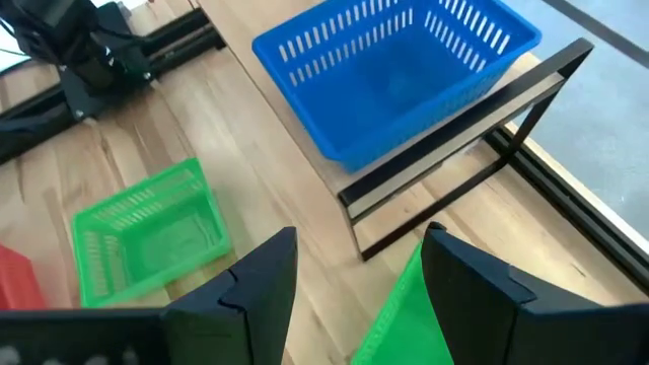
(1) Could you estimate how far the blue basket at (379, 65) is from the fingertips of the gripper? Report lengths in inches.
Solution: 8.3 in
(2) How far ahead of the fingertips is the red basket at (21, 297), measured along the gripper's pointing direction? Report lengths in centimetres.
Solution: 19.5 cm
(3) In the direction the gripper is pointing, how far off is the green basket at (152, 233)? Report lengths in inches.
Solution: 10.3 in
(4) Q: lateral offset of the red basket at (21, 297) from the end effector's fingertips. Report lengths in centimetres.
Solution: Left 35.1 cm
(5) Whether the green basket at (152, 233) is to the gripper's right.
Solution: No
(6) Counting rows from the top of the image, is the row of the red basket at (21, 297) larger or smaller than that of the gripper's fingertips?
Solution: Larger
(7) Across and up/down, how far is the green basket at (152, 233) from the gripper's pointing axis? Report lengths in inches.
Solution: Left 9.1 in, down 5.7 in
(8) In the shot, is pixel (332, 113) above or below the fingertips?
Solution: Above
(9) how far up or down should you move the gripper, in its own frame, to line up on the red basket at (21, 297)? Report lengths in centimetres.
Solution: Down 18.7 cm
